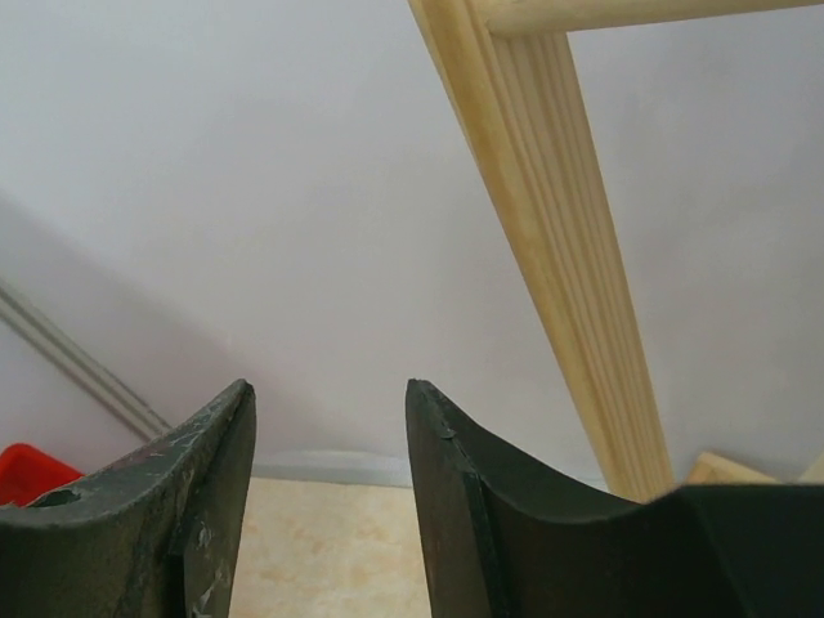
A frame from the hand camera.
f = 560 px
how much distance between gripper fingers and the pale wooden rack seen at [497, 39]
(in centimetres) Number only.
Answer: 11.7
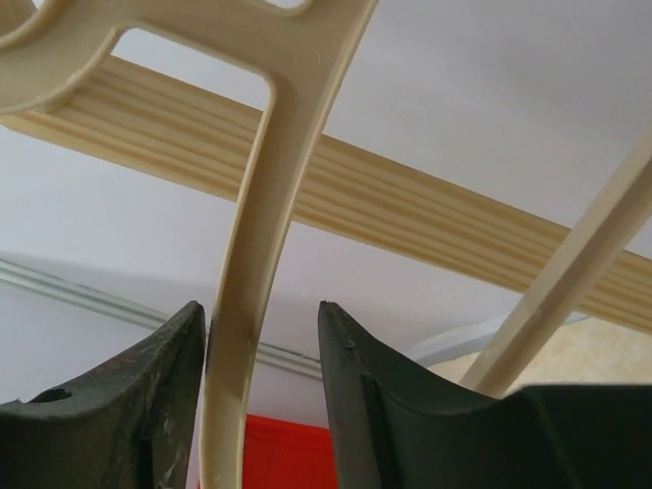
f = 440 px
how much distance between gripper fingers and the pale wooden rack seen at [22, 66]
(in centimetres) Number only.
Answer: 9.6
